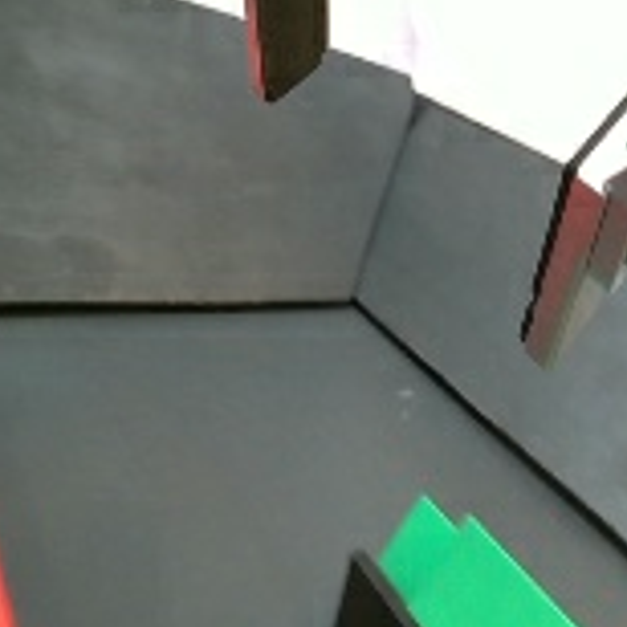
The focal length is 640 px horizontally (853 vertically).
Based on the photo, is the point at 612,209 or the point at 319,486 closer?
the point at 612,209

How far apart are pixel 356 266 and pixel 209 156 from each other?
16.0 centimetres

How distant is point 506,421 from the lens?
0.47m

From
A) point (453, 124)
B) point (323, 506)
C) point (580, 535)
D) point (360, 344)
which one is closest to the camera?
point (323, 506)

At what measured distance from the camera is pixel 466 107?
0.77 m

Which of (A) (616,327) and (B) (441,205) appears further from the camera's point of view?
(B) (441,205)

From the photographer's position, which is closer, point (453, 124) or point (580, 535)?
point (580, 535)

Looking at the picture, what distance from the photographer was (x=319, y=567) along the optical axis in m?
0.32

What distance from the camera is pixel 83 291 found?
0.45 m

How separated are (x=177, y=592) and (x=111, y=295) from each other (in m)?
0.22

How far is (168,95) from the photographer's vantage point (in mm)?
523

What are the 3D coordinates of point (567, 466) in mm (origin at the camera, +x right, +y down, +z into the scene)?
(178, 80, 433)

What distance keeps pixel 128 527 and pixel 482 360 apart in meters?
0.30

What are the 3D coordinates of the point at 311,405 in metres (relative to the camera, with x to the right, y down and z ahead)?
(-0.001, 0.047, 0.441)

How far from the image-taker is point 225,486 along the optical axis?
13.74 inches

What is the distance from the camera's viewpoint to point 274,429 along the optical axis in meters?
0.41

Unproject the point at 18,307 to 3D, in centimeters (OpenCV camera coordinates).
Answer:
(-19.4, -0.3, 43.7)

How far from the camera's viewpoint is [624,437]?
1.389ft

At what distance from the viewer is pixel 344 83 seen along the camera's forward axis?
64.2cm

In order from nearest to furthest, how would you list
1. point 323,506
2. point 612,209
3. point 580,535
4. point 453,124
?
point 612,209
point 323,506
point 580,535
point 453,124

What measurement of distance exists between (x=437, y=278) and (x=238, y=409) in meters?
0.23

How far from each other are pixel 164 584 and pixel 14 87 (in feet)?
0.98

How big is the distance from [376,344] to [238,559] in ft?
0.88
